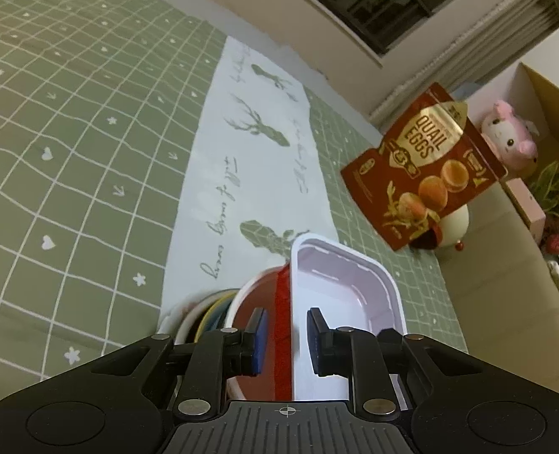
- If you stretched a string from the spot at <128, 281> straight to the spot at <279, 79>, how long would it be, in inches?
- 29.6 inches
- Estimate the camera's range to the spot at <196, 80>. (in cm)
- 56.9 centimetres
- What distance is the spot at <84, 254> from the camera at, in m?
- 0.265 metres
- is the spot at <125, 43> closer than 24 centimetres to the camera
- no
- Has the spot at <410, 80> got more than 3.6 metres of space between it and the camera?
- no
